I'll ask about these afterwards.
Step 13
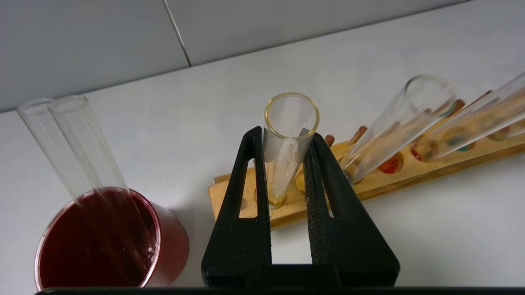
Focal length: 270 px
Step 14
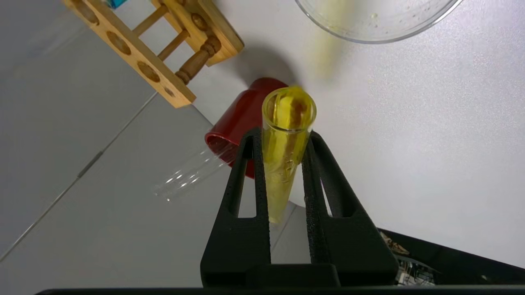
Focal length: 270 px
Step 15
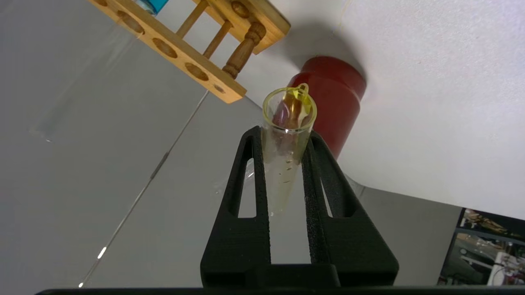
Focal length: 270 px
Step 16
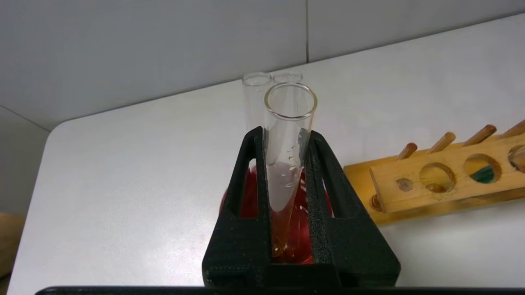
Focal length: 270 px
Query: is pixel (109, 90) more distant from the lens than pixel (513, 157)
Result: Yes.
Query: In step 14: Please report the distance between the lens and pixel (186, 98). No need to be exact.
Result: 23 centimeters.
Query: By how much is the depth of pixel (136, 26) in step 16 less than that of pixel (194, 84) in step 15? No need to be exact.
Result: 15 centimeters.
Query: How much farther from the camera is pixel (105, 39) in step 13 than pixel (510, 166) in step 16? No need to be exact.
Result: 10 centimeters.
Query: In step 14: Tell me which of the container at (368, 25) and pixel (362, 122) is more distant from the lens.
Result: Pixel (362, 122).
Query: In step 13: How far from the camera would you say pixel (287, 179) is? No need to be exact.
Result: 13 centimeters.
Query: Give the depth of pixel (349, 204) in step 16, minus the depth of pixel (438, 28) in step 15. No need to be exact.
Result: -9 centimeters.
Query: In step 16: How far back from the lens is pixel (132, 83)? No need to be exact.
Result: 35 centimeters.
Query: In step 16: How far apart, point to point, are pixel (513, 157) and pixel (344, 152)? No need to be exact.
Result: 14 centimeters.
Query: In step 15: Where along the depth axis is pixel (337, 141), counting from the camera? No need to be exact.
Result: 24 centimeters.
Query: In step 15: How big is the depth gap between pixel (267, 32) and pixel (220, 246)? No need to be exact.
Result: 18 centimeters.
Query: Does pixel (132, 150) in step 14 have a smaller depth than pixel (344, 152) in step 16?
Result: No.
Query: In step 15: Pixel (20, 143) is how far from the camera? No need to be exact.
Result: 33 centimeters.
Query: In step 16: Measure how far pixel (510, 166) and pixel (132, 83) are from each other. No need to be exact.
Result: 39 centimeters.
